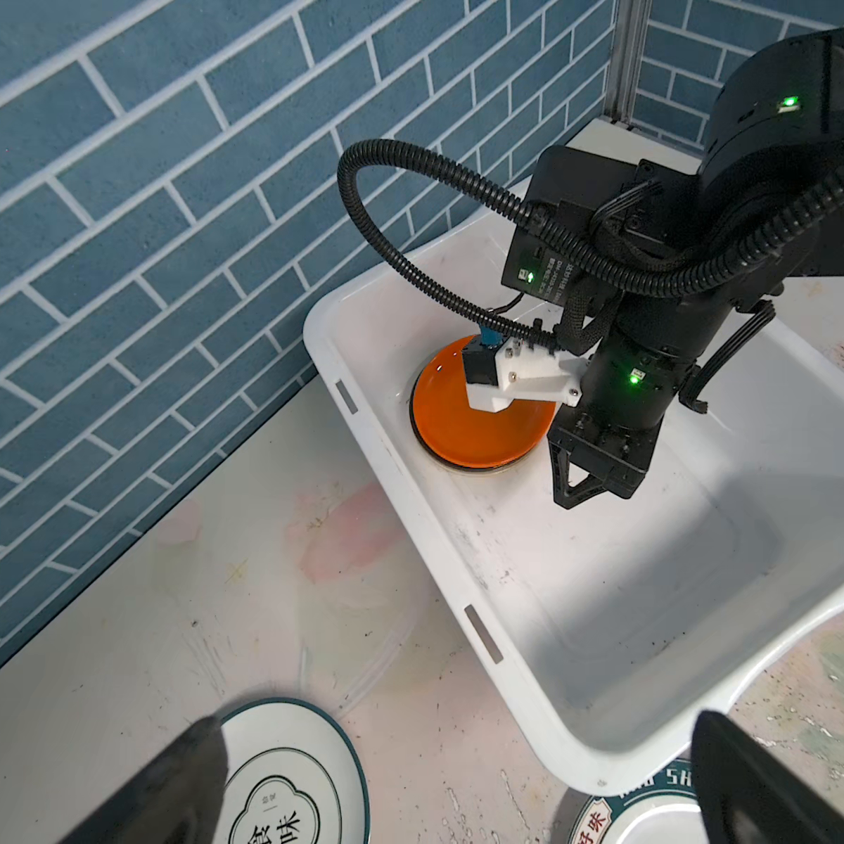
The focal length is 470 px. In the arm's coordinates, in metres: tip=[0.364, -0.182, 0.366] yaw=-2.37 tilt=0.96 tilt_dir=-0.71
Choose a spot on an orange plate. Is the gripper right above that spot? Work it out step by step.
Orange plate: pixel (477, 430)
Where the gripper would land: (505, 732)
Offset right in the picture ≈ -0.011 m
Offset up in the picture ≈ 0.259 m
Picture right, in the arm's axes = (cos(yaw), sin(yaw)) = (cos(-2.37), sin(-2.37)) = (-0.717, -0.697)
Picture up, in the arm's axes = (-sin(yaw), cos(yaw)) = (0.697, -0.717)
Move = offset right · picture right + offset up · picture up = -0.011 · (-0.717, -0.697) + 0.259 · (0.697, -0.717) = (0.188, -0.178) m
Goal = tip + move = (0.364, -0.182) + (0.188, -0.178) = (0.552, -0.360) m
Distance to move = √(0.188² + (-0.178)²) = 0.259 m
Lined up (within 0.02 m)? 0.259 ≥ 0.02, so no
